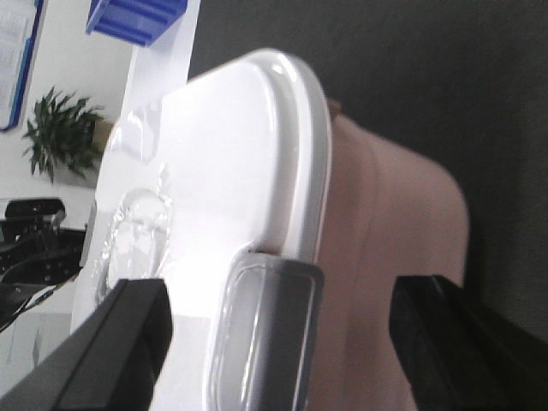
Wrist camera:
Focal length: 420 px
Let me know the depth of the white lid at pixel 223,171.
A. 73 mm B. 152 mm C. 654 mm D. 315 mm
B

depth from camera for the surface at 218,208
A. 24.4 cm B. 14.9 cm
B

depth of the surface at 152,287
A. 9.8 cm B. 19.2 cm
A

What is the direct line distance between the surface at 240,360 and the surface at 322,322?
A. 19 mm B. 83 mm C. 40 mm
C

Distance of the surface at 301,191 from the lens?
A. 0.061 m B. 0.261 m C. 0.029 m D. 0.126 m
D

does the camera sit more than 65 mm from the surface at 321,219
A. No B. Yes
B

